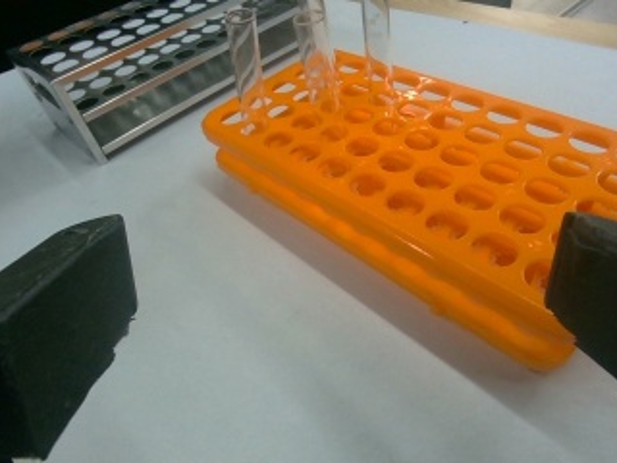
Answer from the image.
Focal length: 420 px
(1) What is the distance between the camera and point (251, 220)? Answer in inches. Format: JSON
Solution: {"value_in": 10.7}
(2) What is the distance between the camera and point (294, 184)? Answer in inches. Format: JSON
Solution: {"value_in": 8.8}
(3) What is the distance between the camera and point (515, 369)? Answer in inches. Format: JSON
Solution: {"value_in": 7.2}
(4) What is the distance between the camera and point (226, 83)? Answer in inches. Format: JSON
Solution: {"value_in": 15.3}
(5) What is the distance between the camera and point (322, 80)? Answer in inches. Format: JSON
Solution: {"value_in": 10.3}
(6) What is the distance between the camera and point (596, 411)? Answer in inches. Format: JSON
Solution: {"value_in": 6.6}
